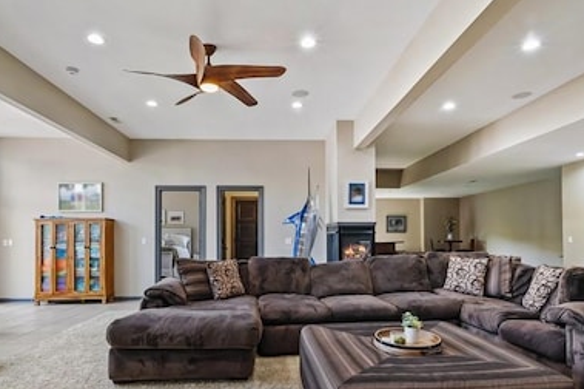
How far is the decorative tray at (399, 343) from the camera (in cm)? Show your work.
Edge pixels: (372, 340), (442, 342)
Actual span ≈ 40.1 cm
Span in the image = √((442 - 372)² + (342 - 340)²) = 70 px
Focal length ≈ 360 px
Distance = focal length × actual span / span in the image = 360 × 40.1 / 70 = 206.2 cm
